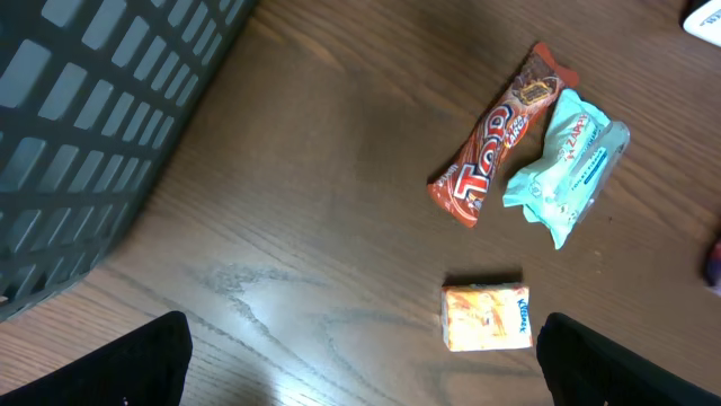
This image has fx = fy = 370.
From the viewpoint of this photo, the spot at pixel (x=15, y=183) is 15.8 centimetres away.
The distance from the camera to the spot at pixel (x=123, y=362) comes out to 7.3 centimetres.
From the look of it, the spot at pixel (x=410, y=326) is 33.3 centimetres from the camera.
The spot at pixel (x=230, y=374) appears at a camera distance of 32.2 centimetres.
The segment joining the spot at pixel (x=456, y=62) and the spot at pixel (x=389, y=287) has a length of 21.6 centimetres.
